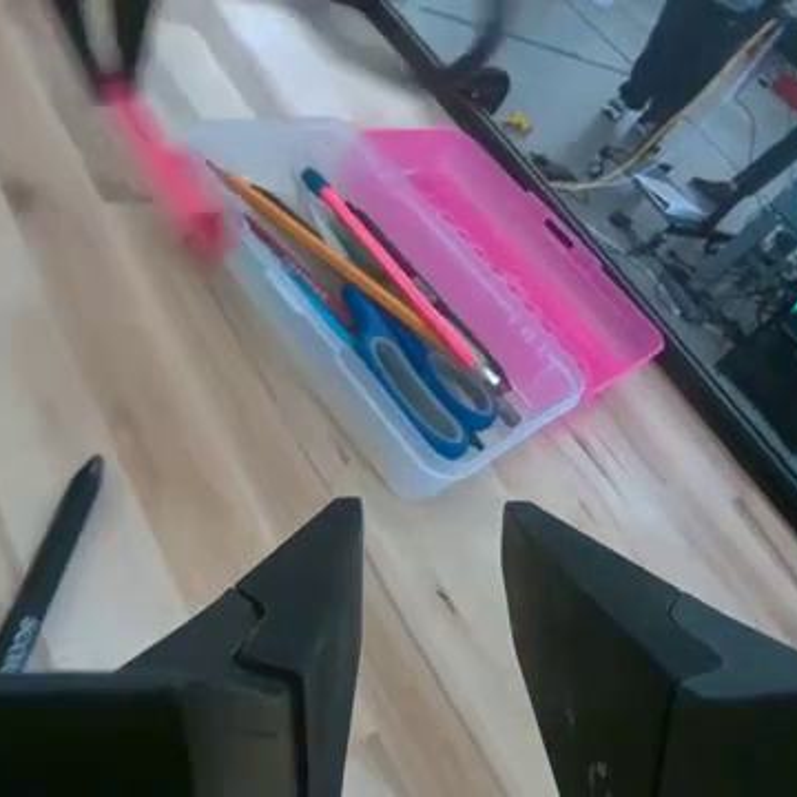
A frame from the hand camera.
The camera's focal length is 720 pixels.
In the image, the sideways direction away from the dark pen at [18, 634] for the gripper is right.
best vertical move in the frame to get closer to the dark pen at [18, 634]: down
